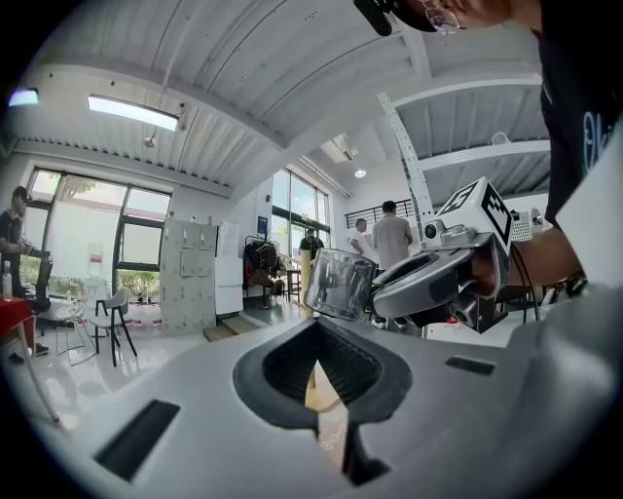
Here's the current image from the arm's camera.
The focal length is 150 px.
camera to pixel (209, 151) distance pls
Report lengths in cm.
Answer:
That's 188.4 cm.
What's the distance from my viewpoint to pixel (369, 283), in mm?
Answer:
It's about 116 mm away.
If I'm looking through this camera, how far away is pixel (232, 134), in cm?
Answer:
It's about 166.0 cm away.
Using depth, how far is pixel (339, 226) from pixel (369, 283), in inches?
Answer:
approx 273.6 in
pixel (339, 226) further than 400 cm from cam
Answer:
yes
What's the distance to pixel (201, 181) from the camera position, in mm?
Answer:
Its depth is about 2496 mm.
